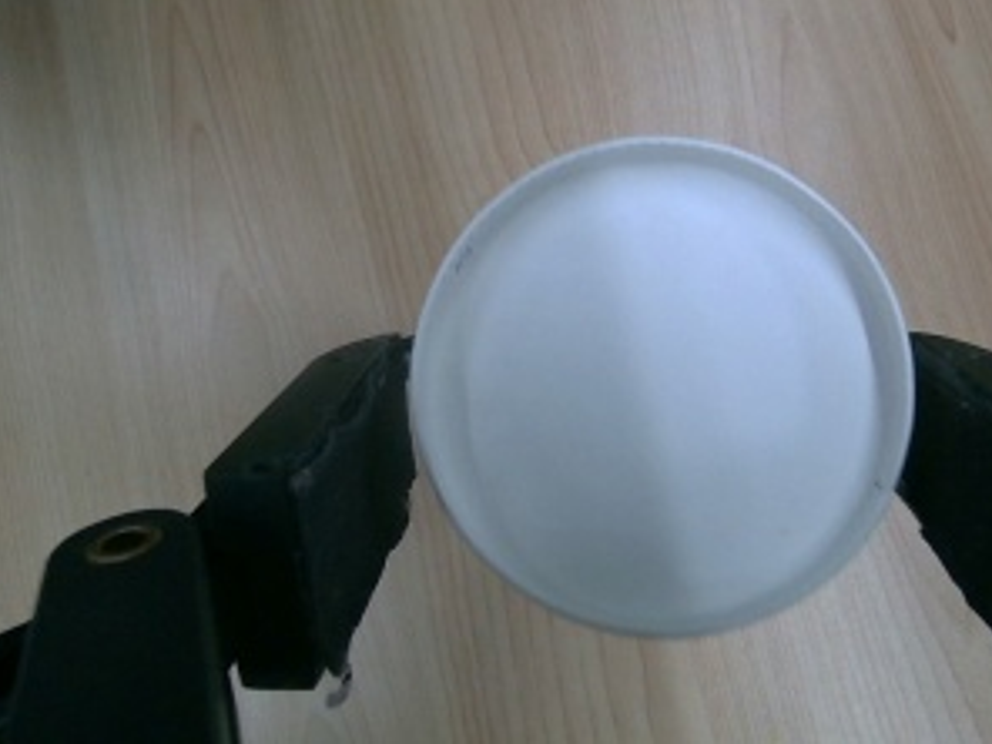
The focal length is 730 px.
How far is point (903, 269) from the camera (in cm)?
26.2
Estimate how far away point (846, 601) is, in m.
0.249
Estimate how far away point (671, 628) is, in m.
0.084
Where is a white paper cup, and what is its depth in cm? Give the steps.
Location: (665, 370)
Endpoints: (410, 387), (909, 387)
Size in pixels = 909 - 410 = 499 px
Physical size ≈ 5.9 cm
Depth = focal length * physical size / size in pixels = 730 * 5.9 / 499 = 8.6 cm
